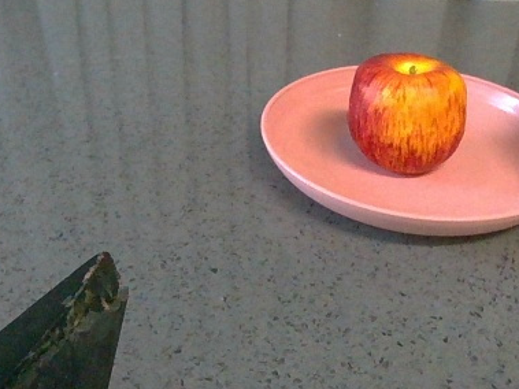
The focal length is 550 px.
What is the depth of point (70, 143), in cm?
37.6
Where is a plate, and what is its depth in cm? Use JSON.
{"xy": [495, 185], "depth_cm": 32.9}
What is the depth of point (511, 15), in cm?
65.8
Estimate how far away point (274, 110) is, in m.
0.364
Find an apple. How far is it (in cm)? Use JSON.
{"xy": [408, 114], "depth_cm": 29.9}
